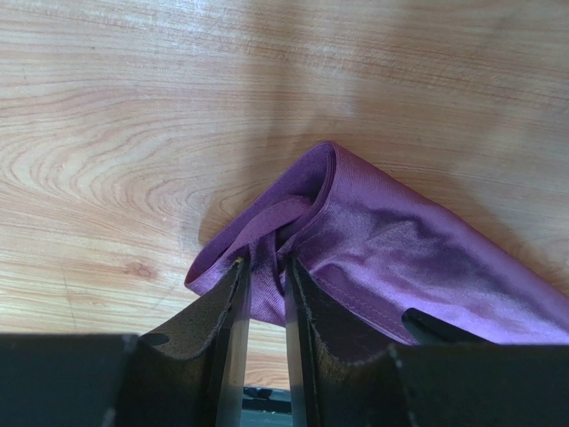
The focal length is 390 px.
Prompt: From this vantage point, how far off is pixel (153, 287), in inches?
Response: 7.7

Prompt: How far is pixel (281, 189) from me, looking through this camera, in inches?
Response: 5.7

Prompt: Based on this photo, what's the distance between pixel (66, 279) and pixel (199, 167), in inches?
Response: 4.2

